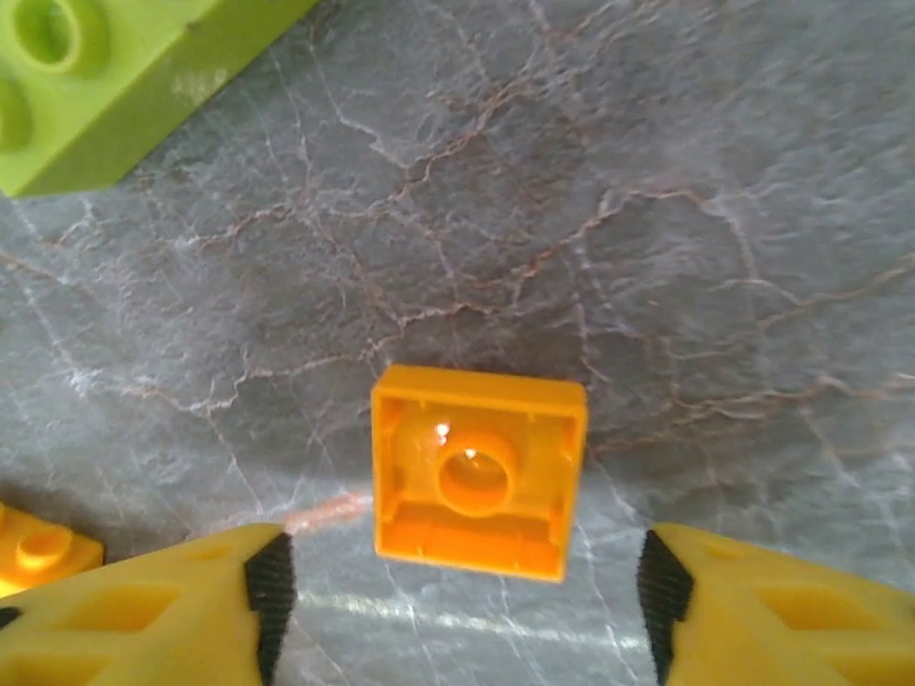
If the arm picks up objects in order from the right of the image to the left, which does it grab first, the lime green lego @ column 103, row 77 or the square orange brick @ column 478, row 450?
the square orange brick
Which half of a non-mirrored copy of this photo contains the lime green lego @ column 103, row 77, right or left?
left
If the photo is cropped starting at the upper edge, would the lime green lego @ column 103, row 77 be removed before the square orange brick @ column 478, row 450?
yes
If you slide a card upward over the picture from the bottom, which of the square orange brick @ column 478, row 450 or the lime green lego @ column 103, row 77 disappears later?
the lime green lego
